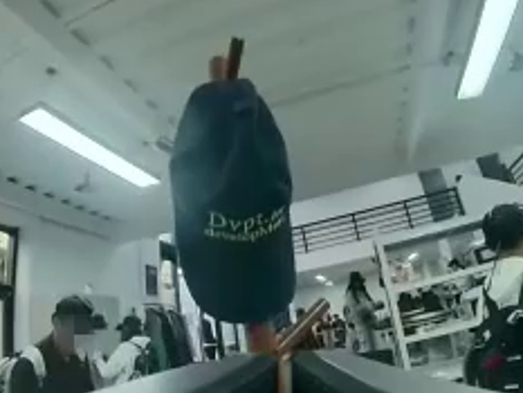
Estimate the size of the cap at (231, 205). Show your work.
Real size: about 24.2 cm
Opposite edges: (228, 79), (235, 322)
Size in the image = sqrt((235 - 228)^2 + (322 - 79)^2) = 243 px
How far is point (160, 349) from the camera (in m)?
3.916
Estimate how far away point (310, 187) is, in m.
3.718
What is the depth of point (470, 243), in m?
2.978
